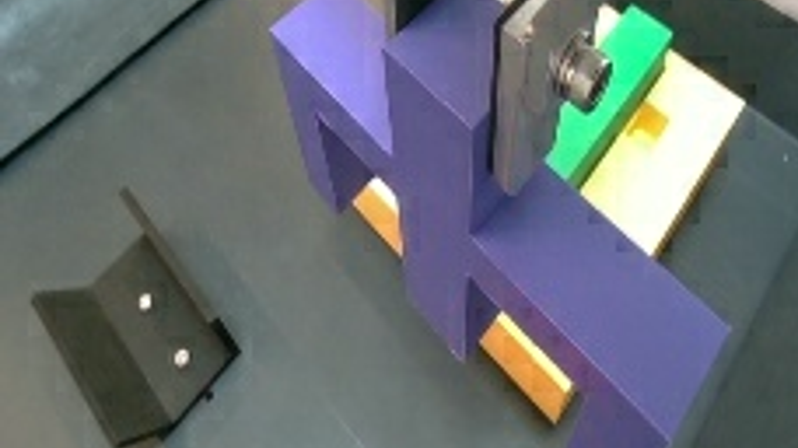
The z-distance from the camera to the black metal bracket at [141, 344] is 40 cm.
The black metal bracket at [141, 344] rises 4 cm from the table.
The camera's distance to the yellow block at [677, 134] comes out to 40 cm.
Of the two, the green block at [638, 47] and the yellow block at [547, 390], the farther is the green block.
